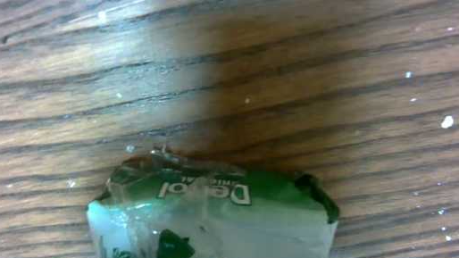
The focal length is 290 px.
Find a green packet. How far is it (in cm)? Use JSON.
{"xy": [213, 231], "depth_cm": 6.3}
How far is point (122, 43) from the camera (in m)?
0.071
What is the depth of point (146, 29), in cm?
6.9
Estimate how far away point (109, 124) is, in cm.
7.9
